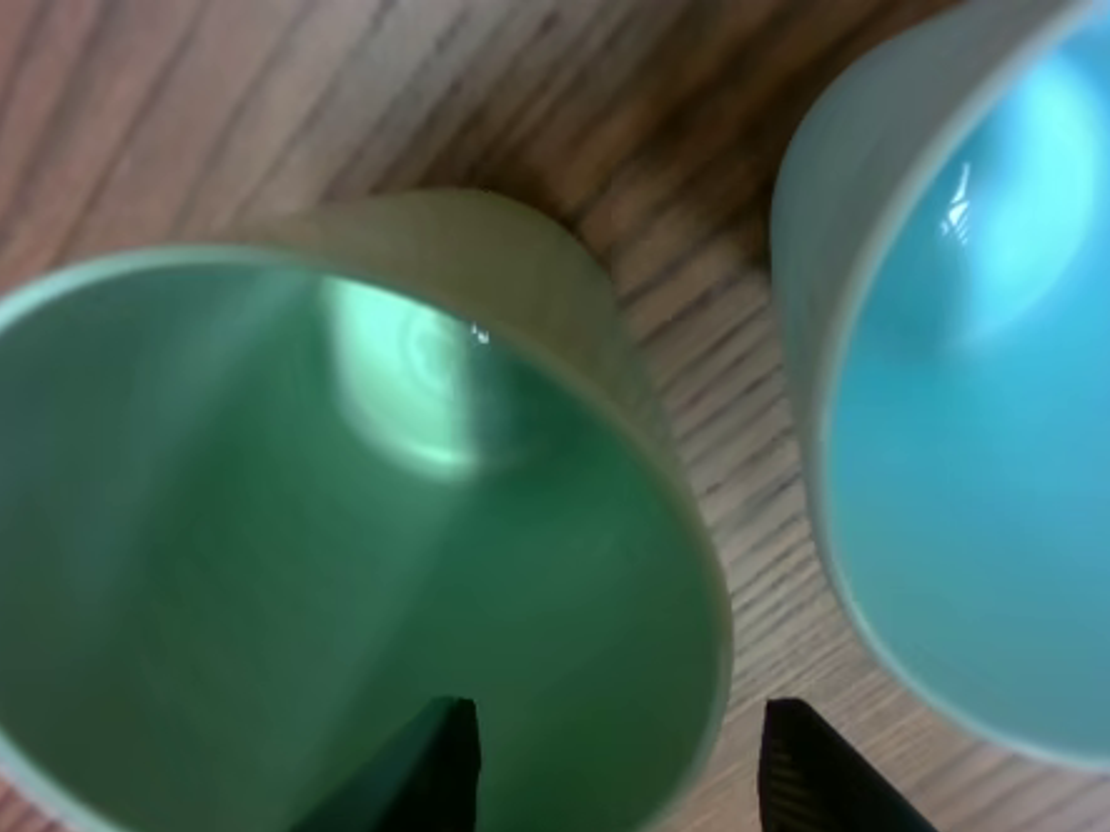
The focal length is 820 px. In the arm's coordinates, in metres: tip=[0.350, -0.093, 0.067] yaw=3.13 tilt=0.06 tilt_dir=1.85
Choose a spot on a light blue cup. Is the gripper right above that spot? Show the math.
Light blue cup: at (1093, 234)
Spot straight below the gripper: (601, 586)
Gap right in the picture ≈ 0.081 m
Gap up in the picture ≈ 0.045 m
Picture right, in the arm's axes = (cos(yaw), sin(yaw)) = (cos(3.13), sin(3.13)) = (-1.000, 0.012)
Picture up, in the arm's axes = (-sin(yaw), cos(yaw)) = (-0.012, -1.000)
Move = gap right × picture right + gap up × picture up = 0.081 × (-1.000, 0.012) + 0.045 × (-0.012, -1.000) = (-0.082, -0.044) m
New position = tip + move = (0.350, -0.093) + (-0.082, -0.044) = (0.268, -0.137) m
Length of the move = √((-0.082)² + (-0.044)²) = 0.093 m
Lined up (within 0.02 m)? 0.093 ≥ 0.02, so no
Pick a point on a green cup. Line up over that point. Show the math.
Green cup: at (286, 502)
Spot straight below the gripper: (601, 586)
Gap right in the picture ≈ -0.052 m
Gap up in the picture ≈ 0.004 m
Picture right, in the arm's axes = (cos(yaw), sin(yaw)) = (cos(3.13), sin(3.13)) = (-1.000, 0.012)
Picture up, in the arm's axes = (-sin(yaw), cos(yaw)) = (-0.012, -1.000)
Move = gap right × picture right + gap up × picture up = -0.052 × (-1.000, 0.012) + 0.004 × (-0.012, -1.000) = (0.052, -0.005) m
New position = tip + move = (0.350, -0.093) + (0.052, -0.005) = (0.402, -0.098) m
Length of the move = √(0.052² + (-0.005)²) = 0.052 m
Lined up before the move (within 0.02 m)? 0.052 ≥ 0.02, so no
